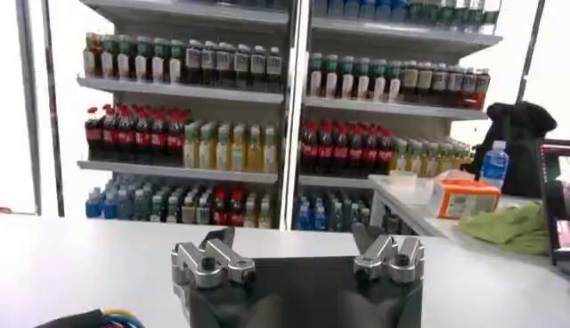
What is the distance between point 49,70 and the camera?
1134mm

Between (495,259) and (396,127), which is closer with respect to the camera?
(495,259)

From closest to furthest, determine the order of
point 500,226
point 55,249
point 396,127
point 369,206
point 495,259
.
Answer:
point 55,249, point 495,259, point 500,226, point 369,206, point 396,127

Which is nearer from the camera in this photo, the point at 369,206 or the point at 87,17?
the point at 369,206

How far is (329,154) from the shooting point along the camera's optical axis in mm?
1363

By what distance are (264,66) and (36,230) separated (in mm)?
1026

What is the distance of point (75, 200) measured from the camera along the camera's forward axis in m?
1.986

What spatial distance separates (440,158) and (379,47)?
2.157ft

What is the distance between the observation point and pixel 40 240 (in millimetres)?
494

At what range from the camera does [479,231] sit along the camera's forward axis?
657mm

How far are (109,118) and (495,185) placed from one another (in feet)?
4.927

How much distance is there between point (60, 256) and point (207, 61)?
1029 millimetres

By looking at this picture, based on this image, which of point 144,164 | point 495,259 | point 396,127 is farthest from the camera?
point 396,127

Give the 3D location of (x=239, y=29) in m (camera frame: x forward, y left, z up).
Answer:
(1.459, 0.246, 0.693)

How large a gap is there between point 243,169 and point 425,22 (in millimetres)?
1069

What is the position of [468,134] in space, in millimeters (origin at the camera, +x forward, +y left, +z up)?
(1547, -948, 187)

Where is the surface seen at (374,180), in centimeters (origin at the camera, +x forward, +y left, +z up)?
(113.9, -33.2, -4.2)

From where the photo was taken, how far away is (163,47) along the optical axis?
126.9cm

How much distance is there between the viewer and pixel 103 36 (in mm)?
1254

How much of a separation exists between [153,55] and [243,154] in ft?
1.905

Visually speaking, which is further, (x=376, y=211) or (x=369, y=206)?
(x=369, y=206)

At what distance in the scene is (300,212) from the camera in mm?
1373

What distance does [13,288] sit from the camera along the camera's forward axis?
37.7 centimetres
